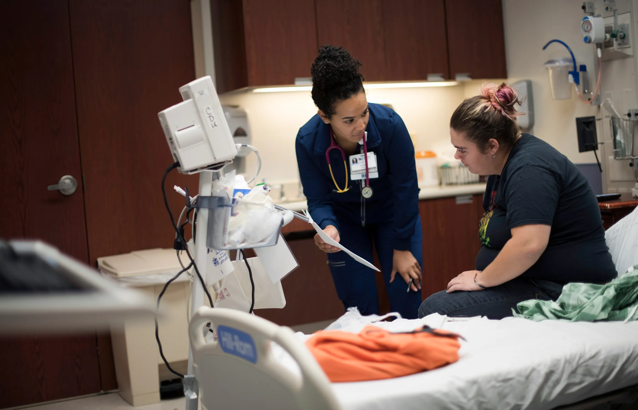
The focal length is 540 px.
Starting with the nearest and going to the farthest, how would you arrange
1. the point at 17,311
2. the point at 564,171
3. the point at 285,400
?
1. the point at 17,311
2. the point at 285,400
3. the point at 564,171

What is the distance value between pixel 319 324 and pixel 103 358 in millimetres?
1259

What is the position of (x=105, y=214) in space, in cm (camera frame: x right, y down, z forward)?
(-116, 5, 297)

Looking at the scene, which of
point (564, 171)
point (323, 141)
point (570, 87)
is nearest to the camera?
point (564, 171)

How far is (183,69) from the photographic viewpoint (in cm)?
315

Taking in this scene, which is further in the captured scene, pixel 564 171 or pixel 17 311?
pixel 564 171

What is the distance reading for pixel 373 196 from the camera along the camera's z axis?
2188mm

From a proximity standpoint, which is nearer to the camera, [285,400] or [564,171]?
[285,400]

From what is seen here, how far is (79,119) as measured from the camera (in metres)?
2.90

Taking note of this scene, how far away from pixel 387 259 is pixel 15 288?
1.70 m

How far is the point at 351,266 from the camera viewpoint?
2160mm

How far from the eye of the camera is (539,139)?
1700mm

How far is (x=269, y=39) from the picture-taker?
311cm

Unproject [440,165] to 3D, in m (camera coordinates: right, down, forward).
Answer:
(0.86, -0.28, 3.86)

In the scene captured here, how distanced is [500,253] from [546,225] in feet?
0.53

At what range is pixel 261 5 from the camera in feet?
10.1

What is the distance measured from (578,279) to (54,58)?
2669 mm

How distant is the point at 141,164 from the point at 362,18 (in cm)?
161

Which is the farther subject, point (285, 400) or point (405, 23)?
point (405, 23)

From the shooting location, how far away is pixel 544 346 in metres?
1.28

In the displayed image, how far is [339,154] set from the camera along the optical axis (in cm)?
211

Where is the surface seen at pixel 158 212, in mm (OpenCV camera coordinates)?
(-908, 42, 3080)

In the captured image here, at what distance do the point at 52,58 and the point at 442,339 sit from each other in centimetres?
255
